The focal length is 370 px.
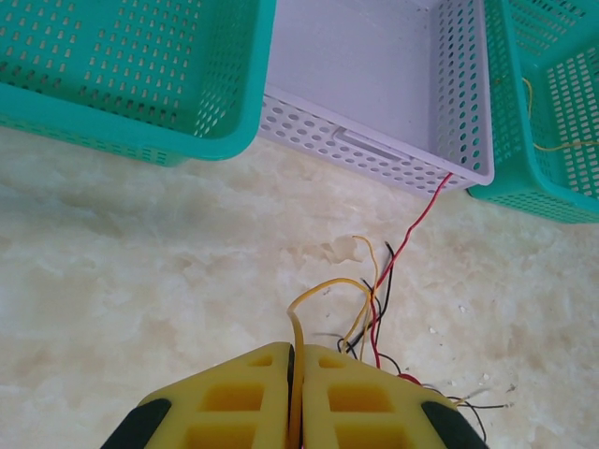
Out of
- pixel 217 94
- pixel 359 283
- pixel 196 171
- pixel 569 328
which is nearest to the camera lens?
pixel 217 94

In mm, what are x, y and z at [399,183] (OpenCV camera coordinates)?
(113, -47, 394)

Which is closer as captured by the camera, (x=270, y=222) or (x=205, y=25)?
(x=270, y=222)

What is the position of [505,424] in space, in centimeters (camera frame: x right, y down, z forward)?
(22.2, 20.6, 38.1)

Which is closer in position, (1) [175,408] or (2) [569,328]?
(1) [175,408]

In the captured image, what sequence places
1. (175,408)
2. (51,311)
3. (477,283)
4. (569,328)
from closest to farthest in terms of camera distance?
(175,408)
(51,311)
(477,283)
(569,328)

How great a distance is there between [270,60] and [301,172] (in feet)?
0.411

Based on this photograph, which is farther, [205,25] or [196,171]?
[205,25]

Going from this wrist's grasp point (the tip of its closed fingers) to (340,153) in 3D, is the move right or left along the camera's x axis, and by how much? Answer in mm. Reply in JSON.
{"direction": "right", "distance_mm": 44}

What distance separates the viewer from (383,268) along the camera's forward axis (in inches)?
14.64

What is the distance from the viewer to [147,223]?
0.955 ft

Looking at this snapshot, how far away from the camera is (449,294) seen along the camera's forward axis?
0.399 meters

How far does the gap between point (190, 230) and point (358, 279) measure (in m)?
0.164

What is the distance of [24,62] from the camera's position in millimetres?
282

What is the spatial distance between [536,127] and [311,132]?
430 mm

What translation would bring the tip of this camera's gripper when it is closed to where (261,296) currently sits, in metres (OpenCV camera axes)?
(-0.028, 0.024, 0.219)

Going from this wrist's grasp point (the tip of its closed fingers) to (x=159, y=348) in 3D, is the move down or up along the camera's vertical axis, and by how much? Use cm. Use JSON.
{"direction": "down", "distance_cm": 5.5}

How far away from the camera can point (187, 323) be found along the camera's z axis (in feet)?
0.928

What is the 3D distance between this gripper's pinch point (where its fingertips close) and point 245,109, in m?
0.178

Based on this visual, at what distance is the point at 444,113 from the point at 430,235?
0.149 meters

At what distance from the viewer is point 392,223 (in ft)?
1.292

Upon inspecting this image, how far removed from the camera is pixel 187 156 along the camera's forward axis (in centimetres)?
21.3

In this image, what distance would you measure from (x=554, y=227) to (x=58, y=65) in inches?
24.05

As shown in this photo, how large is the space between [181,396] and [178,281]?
0.234 metres

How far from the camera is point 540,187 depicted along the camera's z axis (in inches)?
13.66

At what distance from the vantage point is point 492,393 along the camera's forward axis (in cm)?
38.5

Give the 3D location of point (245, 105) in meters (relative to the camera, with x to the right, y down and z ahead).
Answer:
(-0.030, -0.077, 0.232)
